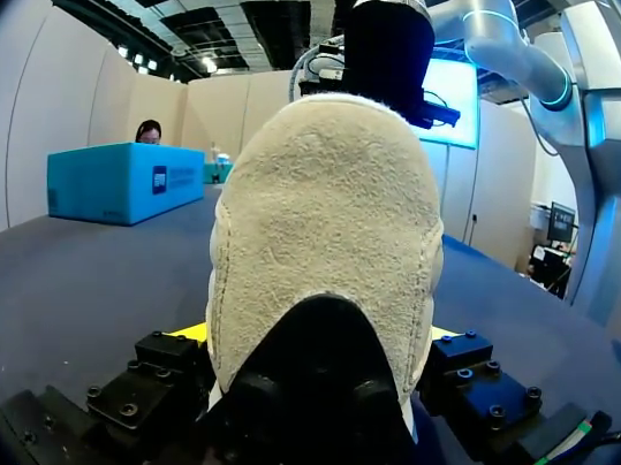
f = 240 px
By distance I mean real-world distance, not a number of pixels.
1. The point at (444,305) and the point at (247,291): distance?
20.9 centimetres
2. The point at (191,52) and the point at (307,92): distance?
537.7 centimetres
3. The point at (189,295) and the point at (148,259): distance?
9.8 centimetres
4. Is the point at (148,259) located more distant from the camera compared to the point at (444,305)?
Yes
